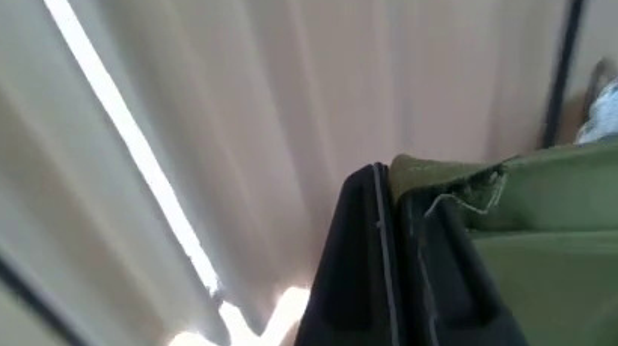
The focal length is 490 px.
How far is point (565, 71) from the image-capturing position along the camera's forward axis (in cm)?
63.1

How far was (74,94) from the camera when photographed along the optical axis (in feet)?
2.093

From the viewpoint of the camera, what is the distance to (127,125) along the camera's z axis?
2.239 feet

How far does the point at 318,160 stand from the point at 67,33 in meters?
0.426

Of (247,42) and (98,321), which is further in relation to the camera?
(98,321)

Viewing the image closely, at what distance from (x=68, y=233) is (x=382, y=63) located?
56.3 cm

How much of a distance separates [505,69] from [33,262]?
845mm

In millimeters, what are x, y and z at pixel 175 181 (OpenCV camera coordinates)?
(-202, 13, 771)

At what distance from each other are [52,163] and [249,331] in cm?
54.4

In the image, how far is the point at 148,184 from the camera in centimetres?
76.3

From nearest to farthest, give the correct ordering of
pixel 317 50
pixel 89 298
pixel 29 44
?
pixel 29 44
pixel 317 50
pixel 89 298

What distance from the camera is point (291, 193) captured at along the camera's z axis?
87.3 cm

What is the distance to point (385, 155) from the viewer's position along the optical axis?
0.889 metres

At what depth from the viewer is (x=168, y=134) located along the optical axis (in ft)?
2.355

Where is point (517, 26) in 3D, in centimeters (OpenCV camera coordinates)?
(35.3, -24.9, 82.2)

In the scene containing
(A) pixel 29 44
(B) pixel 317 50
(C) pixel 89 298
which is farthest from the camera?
(C) pixel 89 298

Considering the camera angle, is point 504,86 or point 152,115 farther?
point 504,86

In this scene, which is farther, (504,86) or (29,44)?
(504,86)

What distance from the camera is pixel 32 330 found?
92.5 centimetres

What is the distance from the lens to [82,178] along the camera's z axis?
759mm

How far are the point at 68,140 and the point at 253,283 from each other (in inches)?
18.10

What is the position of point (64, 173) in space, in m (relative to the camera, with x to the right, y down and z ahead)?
(-0.361, 0.002, 0.762)

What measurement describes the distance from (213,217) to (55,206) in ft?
0.772
